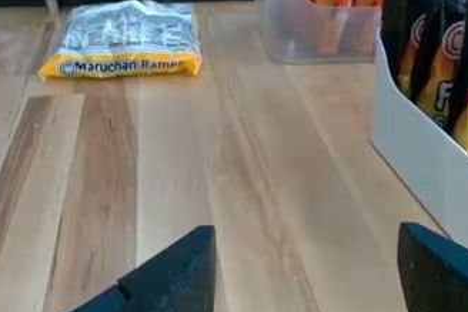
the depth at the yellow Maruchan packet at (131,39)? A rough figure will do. About 41 centimeters from the camera.
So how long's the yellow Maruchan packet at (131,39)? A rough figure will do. Best guess, 12 centimeters.
